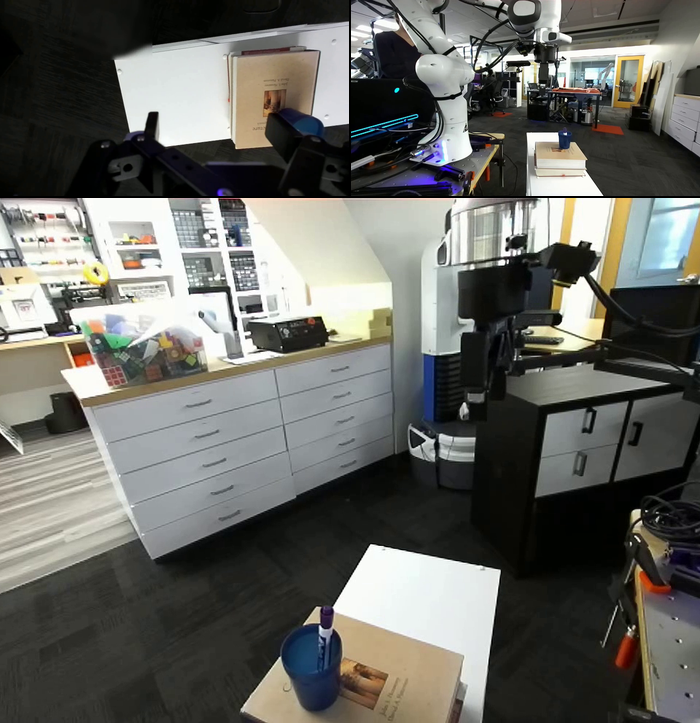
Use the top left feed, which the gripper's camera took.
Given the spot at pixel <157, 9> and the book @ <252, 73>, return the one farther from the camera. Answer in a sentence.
In terms of distance to the camera, between the spot at pixel <157, 9> and the book @ <252, 73> the larger belongs to the spot at pixel <157, 9>.
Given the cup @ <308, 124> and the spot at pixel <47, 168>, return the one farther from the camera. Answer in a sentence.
In terms of distance to the camera, between the cup @ <308, 124> and the spot at pixel <47, 168> the larger belongs to the spot at pixel <47, 168>.
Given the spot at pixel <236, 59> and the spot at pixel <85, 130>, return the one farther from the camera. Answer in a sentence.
In terms of distance to the camera, between the spot at pixel <236, 59> and the spot at pixel <85, 130> the larger belongs to the spot at pixel <85, 130>.
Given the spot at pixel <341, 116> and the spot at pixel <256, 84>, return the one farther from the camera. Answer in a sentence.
In terms of distance to the camera, between the spot at pixel <341, 116> and the spot at pixel <256, 84> the larger belongs to the spot at pixel <341, 116>.
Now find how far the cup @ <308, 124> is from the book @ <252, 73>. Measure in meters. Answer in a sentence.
As the crow flies, the book @ <252, 73> to the cup @ <308, 124> is 0.164 meters.
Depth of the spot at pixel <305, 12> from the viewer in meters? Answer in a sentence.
In this image, the depth of the spot at pixel <305, 12> is roughly 1.092 meters.
